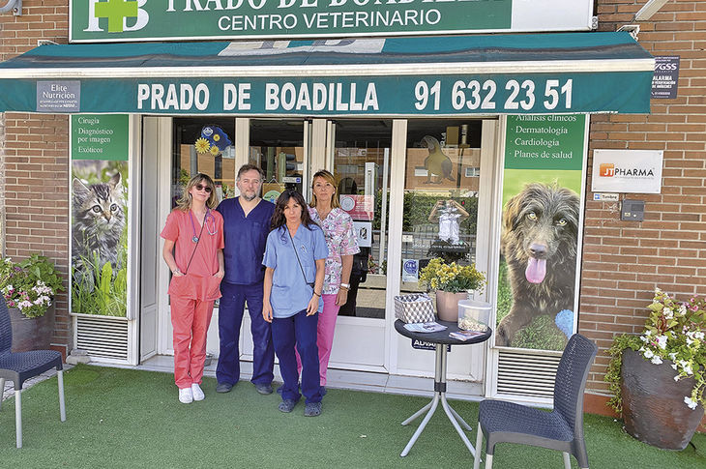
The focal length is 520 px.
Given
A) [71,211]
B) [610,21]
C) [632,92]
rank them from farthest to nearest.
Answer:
[71,211] > [610,21] > [632,92]

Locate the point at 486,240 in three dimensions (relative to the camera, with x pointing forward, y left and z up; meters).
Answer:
(5.00, -1.28, -0.06)

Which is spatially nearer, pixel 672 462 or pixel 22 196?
pixel 672 462

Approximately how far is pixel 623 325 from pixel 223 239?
3.43m

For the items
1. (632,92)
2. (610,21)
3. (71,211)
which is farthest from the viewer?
(71,211)

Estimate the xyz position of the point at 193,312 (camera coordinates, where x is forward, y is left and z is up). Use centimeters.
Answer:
(443, 135, -66)

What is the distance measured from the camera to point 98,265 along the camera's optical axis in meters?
5.18

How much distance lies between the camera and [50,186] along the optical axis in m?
5.23

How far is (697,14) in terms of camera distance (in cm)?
415

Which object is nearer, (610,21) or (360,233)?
(610,21)

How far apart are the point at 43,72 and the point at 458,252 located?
393 centimetres

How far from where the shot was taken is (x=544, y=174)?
4383 millimetres

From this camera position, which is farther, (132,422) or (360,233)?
(360,233)

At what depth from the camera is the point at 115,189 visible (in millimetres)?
5098

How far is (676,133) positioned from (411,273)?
2.54 meters

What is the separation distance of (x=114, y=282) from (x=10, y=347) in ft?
4.34

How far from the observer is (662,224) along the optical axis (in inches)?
167

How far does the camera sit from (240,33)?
4824 millimetres

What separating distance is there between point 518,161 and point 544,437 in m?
2.37

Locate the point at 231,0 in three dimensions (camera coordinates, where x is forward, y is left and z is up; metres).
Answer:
(4.84, 1.12, 2.17)

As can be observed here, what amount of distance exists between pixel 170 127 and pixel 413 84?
2855 mm

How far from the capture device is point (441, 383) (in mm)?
3807

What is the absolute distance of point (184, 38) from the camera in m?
4.90
